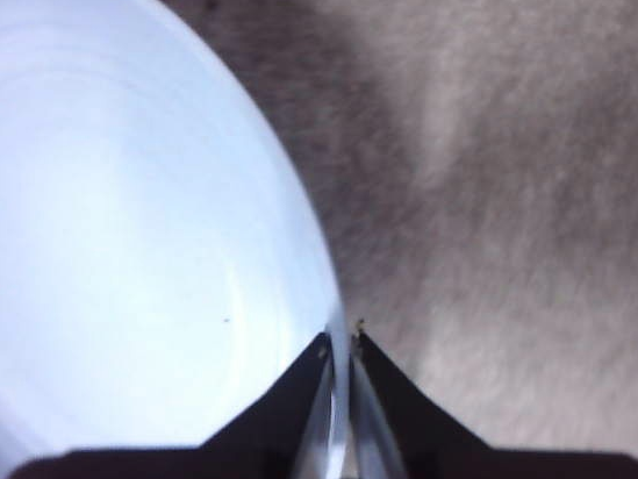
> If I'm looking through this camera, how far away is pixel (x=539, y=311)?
Estimated at 5.1 inches.
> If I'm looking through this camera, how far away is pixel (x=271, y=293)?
Estimated at 5.9 inches.
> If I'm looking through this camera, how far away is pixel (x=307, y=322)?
Estimated at 5.8 inches.
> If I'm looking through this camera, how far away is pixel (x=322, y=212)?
Estimated at 5.6 inches.
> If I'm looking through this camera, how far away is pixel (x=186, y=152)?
Estimated at 5.8 inches.
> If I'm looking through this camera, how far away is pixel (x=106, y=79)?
Estimated at 5.9 inches.
